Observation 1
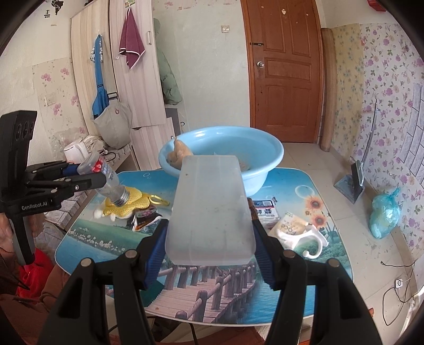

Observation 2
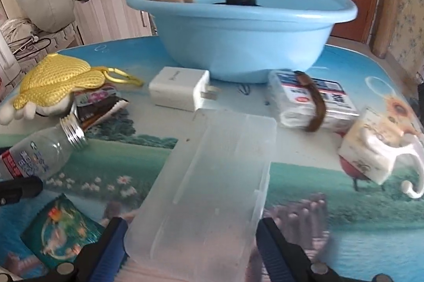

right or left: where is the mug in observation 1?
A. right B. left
B. left
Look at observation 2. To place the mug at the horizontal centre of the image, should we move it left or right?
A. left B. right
A. left
